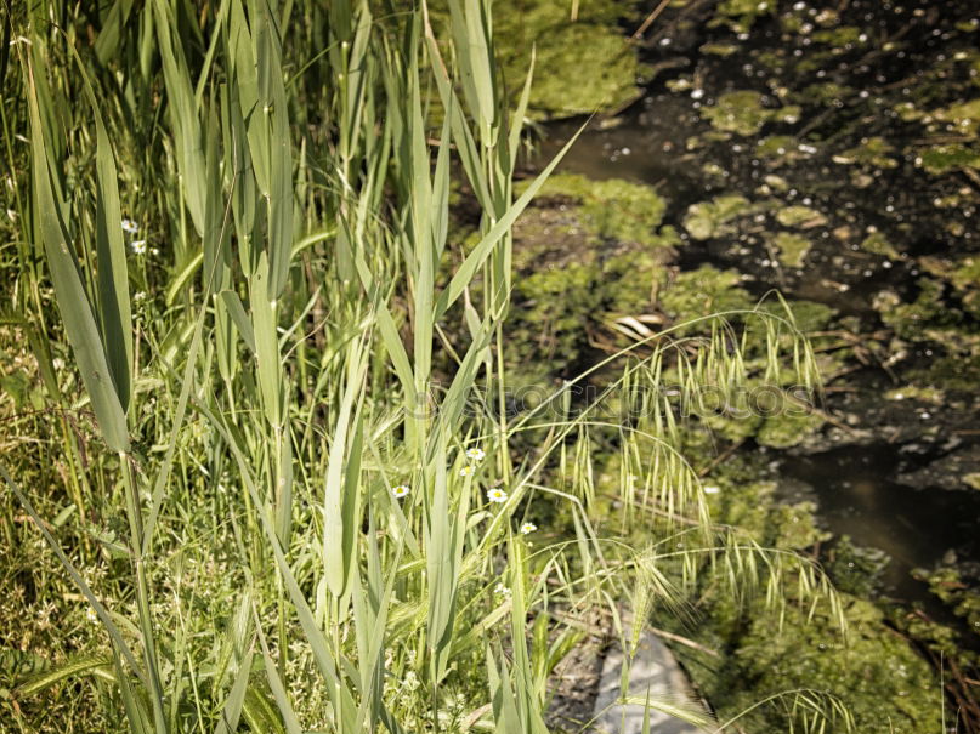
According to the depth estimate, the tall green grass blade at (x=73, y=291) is 5 feet from the camera.
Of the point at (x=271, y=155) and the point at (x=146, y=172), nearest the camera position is the point at (x=271, y=155).
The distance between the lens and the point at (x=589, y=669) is 7 feet.
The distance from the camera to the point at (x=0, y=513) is 6 feet.
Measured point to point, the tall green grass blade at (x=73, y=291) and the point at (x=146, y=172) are 2 feet apart.
